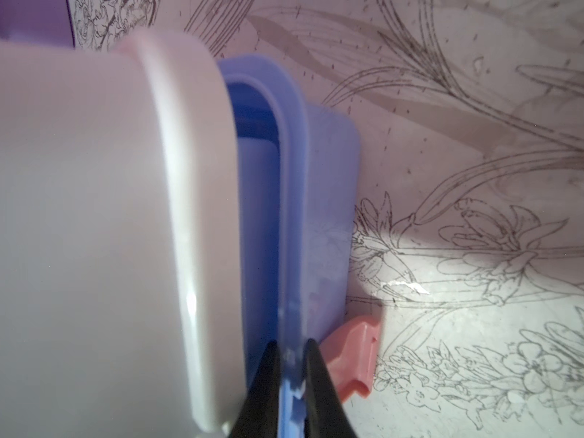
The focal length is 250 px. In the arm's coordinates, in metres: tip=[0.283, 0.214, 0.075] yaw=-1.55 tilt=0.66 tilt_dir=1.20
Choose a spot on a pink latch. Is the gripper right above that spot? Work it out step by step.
Pink latch: at (353, 348)
Spot straight below the gripper: (292, 355)
Offset right in the image ≈ 0.009 m
Offset up in the image ≈ -0.020 m (measured parallel to the ground, though from here the point appears above the landing spot)
Image right, in the arm's axes = (cos(yaw), sin(yaw)) = (cos(-1.55), sin(-1.55)) = (0.021, -1.000)
Image up, in the arm's axes = (-sin(yaw), cos(yaw)) = (1.000, 0.021)
Move = offset right × image right + offset up × image up = 0.009 × (0.021, -1.000) + (-0.020) × (1.000, 0.021) = (-0.020, -0.009) m
Goal = tip + move = (0.283, 0.214) + (-0.020, -0.009) = (0.263, 0.205) m
Distance to move = √((-0.020)² + (-0.009)²) = 0.022 m
Lined up (within 0.02 m)? 0.022 ≥ 0.02, so no
